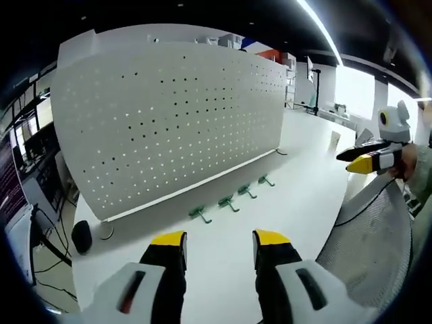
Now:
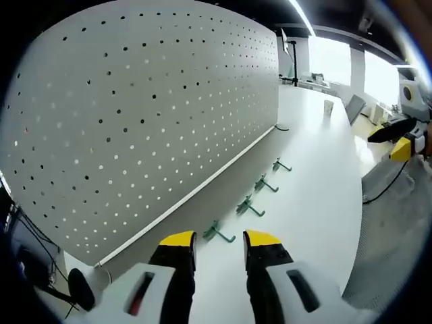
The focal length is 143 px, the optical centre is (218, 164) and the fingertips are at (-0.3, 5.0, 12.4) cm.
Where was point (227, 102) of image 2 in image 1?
[229, 125]
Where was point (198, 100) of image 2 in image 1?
[206, 121]
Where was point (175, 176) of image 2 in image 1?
[172, 174]
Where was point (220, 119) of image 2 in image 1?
[221, 137]
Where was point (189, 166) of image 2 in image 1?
[184, 168]
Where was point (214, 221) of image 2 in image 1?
[200, 206]
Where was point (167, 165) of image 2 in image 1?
[168, 165]
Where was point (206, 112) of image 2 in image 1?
[210, 130]
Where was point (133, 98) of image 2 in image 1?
[154, 115]
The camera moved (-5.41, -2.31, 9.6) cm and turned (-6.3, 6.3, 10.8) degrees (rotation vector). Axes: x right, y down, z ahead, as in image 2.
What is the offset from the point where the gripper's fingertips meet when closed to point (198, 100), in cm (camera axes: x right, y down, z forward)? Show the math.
In image 1: (206, 121)
Lens distortion: small
Without the rotation = (206, 121) rotated by (6.3, -6.3, -10.8) degrees = (179, 107)
Disparity in x = 179 - 198 = -19 px
Pixels from centre = 179 - 218 = -39 px
Depth = (focal length × move right - pixels from centre × move ahead) / disparity = (143 × (-5.41) - (-39) × 9.6) / (-19) = (-773.63 - (-374.4)) / (-19) = -399.23 / (-19) = 21.0 cm
Right of the camera ≈ -3.1 cm
Down from the camera ≈ -10.3 cm
Offset = (right, down, depth) - fingertips = (-3.1, -10.3, 21.0) - (-0.3, 5.0, 12.4) = (-2.8, -15.3, 8.6) cm
Between the fingers? no
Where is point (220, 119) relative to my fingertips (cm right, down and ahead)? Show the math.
In image 1: (221, 137)
Lens distortion: small
Without the rotation = (221, 137) rotated by (6.3, -6.3, -10.8) degrees = (198, 122)
Disparity in x = 198 - 220 = -22 px
Pixels from centre = 198 - 218 = -20 px
Depth = (focal length × move right - pixels from centre × move ahead) / disparity = (143 × (-5.41) - (-20) × 9.6) / (-22) = (-773.63 - (-192)) / (-22) = -581.63 / (-22) = 26.4 cm
Right of the camera ≈ 0.4 cm
Down from the camera ≈ -8.6 cm
Offset = (right, down, depth) - fingertips = (0.4, -8.6, 26.4) - (-0.3, 5.0, 12.4) = (0.7, -13.6, 14.0) cm
Between the fingers? no
